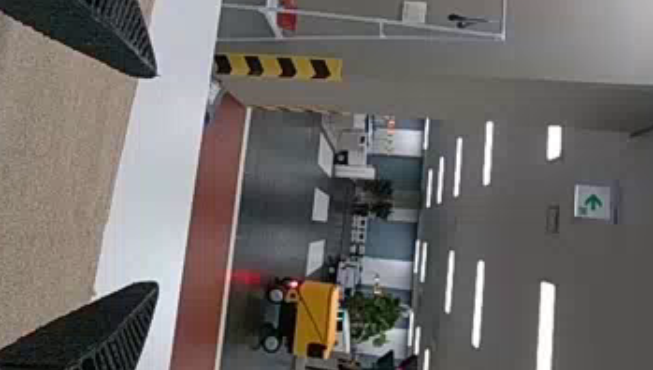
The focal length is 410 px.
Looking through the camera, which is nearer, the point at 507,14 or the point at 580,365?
the point at 507,14

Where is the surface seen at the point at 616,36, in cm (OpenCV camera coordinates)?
(143.5, -73.8, 200.9)

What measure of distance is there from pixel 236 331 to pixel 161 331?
319.2 cm

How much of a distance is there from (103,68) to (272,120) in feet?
11.756

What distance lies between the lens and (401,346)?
12831mm

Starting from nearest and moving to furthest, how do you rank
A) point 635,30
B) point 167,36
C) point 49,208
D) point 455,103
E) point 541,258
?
point 49,208 < point 167,36 < point 635,30 < point 455,103 < point 541,258

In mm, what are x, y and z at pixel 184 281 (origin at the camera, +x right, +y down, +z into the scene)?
(-835, 565, 2368)

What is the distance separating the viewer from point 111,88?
14.80 inches

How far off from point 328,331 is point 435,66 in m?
2.986

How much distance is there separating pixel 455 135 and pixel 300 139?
5.233 meters

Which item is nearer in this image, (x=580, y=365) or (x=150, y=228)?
(x=150, y=228)

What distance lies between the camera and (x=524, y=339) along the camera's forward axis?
4314mm

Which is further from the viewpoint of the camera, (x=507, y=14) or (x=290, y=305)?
(x=290, y=305)

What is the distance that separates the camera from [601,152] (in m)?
3.092

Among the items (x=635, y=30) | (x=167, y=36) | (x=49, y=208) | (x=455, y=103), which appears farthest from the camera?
(x=455, y=103)

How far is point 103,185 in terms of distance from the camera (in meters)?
0.382

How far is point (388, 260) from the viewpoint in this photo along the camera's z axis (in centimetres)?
1474.0

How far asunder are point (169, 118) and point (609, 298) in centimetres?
328.4

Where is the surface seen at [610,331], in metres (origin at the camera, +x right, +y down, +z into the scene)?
(1.922, 0.994, 2.780)

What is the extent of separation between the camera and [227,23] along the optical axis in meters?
2.277

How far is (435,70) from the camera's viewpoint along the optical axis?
2.107 metres

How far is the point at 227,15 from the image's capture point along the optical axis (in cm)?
228.4

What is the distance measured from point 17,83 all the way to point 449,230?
9252mm
